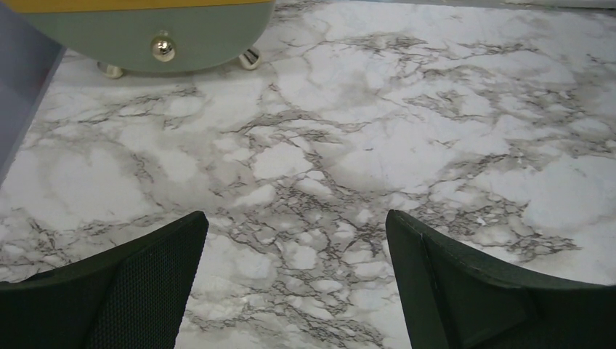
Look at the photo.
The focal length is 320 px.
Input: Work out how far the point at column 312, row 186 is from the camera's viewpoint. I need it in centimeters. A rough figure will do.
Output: That's 31 centimeters.
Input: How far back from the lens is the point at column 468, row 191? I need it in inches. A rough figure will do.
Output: I'd estimate 12 inches.
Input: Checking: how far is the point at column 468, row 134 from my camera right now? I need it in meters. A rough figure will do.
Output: About 0.34 meters.
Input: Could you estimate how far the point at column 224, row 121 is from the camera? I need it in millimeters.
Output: About 336 millimeters from the camera.
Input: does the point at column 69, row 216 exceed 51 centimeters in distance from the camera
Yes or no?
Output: no
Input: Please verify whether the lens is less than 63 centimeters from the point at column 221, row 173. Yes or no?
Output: yes
